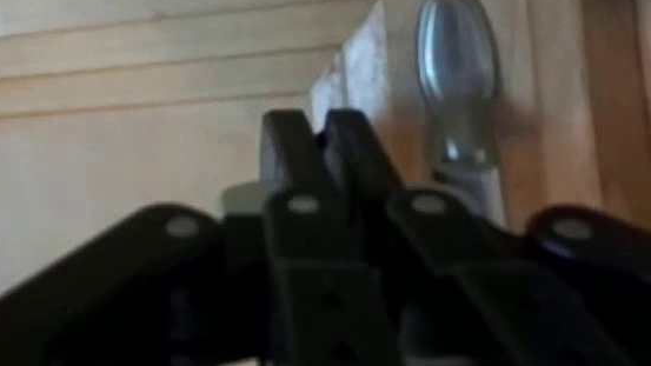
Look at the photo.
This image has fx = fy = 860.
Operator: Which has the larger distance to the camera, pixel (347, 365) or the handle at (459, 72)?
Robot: handle at (459, 72)
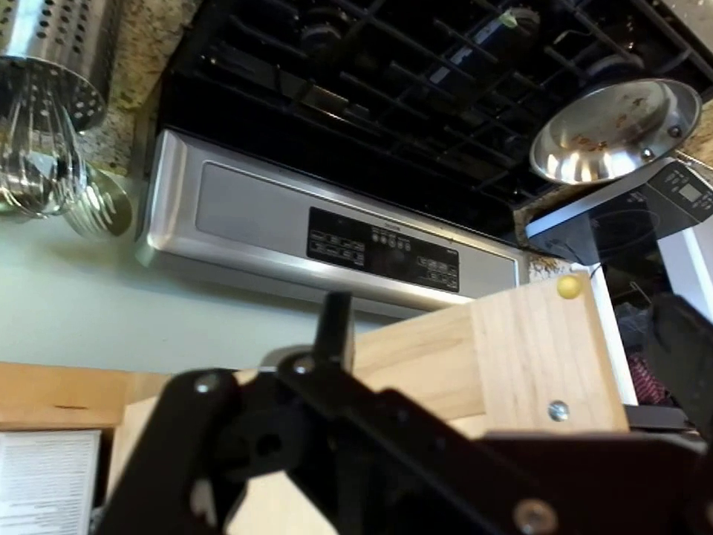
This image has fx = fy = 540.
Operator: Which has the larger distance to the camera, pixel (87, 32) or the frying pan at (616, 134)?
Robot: frying pan at (616, 134)
